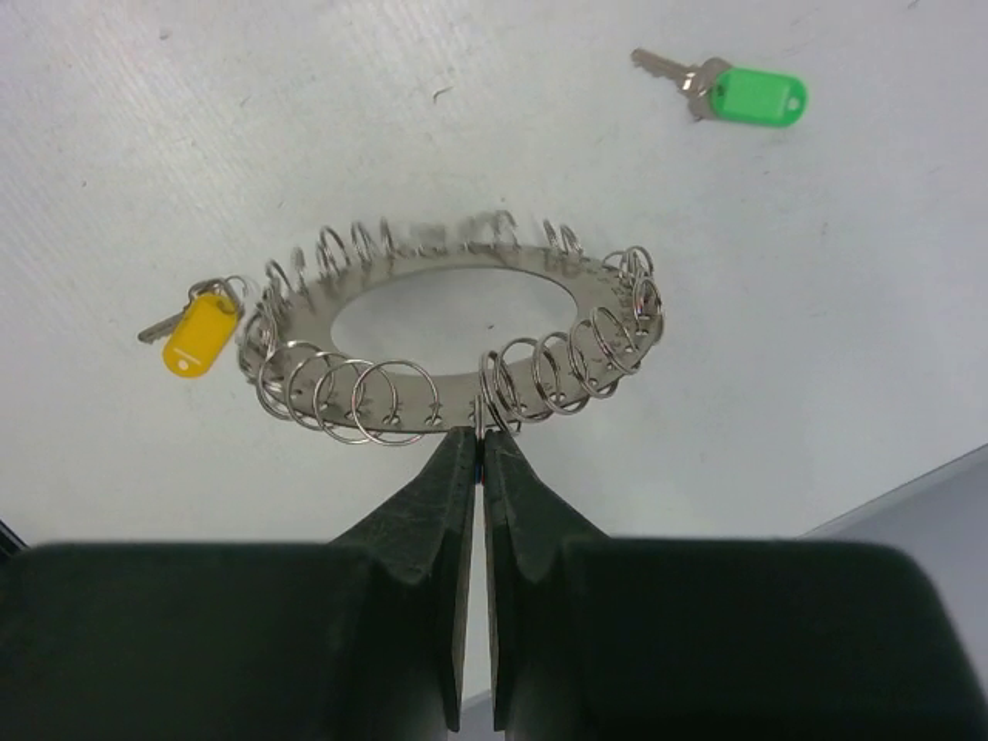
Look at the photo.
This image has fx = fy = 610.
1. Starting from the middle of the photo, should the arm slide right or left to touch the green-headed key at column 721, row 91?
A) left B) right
B) right
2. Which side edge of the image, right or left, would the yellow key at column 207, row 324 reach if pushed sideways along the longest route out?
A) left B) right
B) right
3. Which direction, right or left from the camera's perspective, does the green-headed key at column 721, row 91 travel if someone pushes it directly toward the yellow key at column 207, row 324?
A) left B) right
A) left
